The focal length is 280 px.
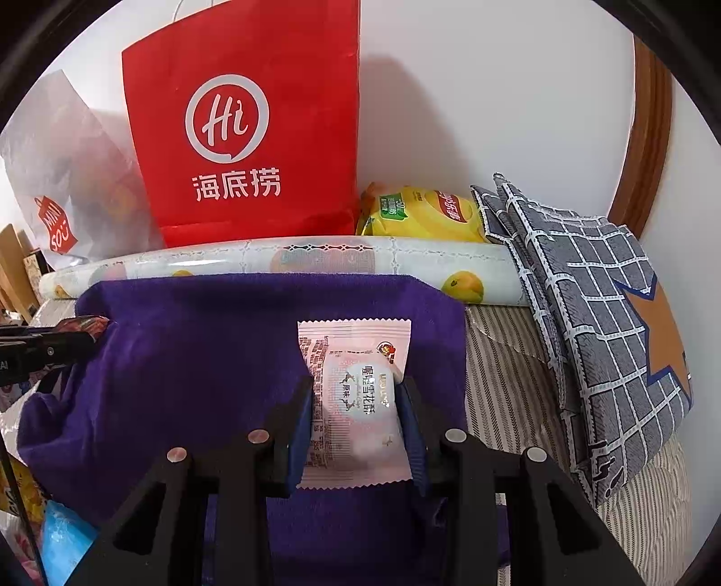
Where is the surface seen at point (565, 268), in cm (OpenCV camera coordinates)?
(16.2, -3.5, 16.8)

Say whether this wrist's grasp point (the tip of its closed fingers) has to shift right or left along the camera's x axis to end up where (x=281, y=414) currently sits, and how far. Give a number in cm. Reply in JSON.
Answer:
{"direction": "left", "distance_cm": 2.7}

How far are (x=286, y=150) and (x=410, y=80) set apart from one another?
0.622ft

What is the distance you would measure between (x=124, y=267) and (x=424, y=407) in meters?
0.30

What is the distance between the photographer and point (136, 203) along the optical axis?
240 mm

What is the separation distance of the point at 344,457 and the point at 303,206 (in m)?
0.21

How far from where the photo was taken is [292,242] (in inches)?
8.67

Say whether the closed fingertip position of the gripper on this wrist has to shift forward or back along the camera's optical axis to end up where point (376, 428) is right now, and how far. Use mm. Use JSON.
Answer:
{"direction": "back", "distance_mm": 28}

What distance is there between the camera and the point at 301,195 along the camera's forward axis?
0.23 meters

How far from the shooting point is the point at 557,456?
0.14 m

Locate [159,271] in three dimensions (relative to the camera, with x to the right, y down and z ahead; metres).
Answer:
(-0.182, -0.039, 0.209)

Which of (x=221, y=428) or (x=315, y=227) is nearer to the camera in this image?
(x=221, y=428)

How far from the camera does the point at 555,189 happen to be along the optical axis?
12.24 inches

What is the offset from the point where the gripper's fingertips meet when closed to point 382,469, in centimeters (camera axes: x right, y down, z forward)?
(1.0, 2.8, -2.6)

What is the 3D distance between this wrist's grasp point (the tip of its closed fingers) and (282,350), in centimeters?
8.6

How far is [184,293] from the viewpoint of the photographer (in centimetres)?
21.2

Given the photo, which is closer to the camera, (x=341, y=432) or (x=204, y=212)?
(x=341, y=432)

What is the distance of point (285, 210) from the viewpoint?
236mm

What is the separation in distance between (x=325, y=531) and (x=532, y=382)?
0.19 m

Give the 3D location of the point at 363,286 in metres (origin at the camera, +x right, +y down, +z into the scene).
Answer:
(0.006, -0.020, 0.209)

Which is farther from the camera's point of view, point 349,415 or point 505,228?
point 505,228

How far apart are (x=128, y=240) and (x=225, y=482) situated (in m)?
0.33

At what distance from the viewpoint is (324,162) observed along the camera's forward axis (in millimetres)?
202

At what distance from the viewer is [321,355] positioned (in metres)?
0.12

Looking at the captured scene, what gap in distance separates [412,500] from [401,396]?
0.07 metres

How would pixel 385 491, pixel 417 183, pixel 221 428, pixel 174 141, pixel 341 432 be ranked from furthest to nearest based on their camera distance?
pixel 417 183, pixel 174 141, pixel 221 428, pixel 385 491, pixel 341 432

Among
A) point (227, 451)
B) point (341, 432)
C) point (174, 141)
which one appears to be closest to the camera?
point (227, 451)
